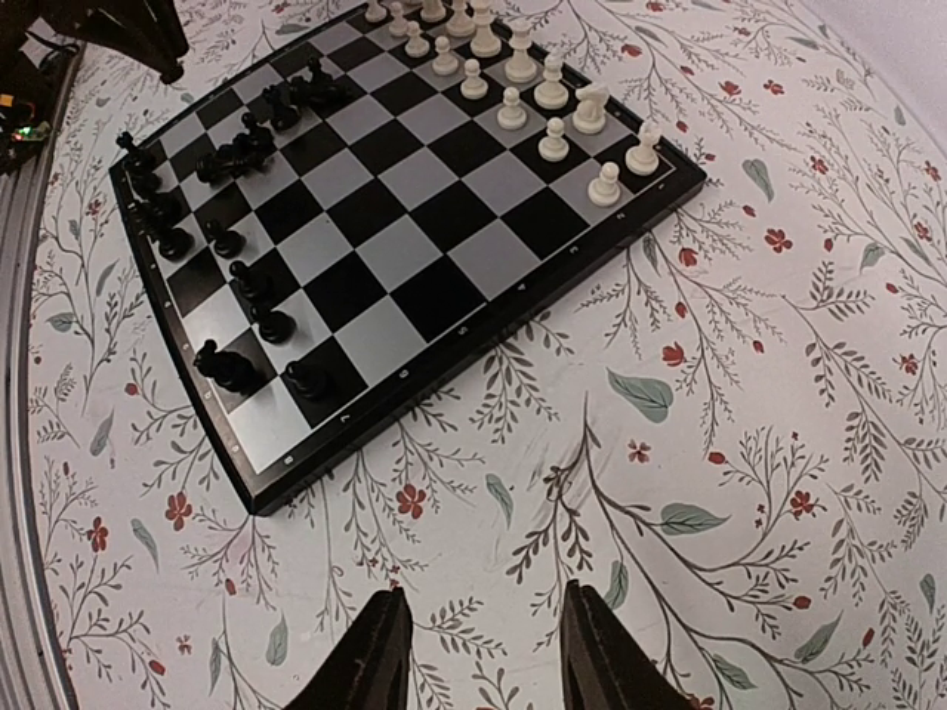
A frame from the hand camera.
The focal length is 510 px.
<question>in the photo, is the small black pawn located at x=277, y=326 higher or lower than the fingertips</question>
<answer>higher</answer>
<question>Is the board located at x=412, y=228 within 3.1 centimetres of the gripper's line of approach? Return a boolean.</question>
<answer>false</answer>
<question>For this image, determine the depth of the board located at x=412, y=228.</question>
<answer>approx. 23.9 centimetres</answer>
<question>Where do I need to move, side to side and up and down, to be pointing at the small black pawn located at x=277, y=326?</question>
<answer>9.3 centimetres to the left and 0.3 centimetres up</answer>
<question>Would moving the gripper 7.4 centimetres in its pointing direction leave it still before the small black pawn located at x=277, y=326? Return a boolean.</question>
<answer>true</answer>
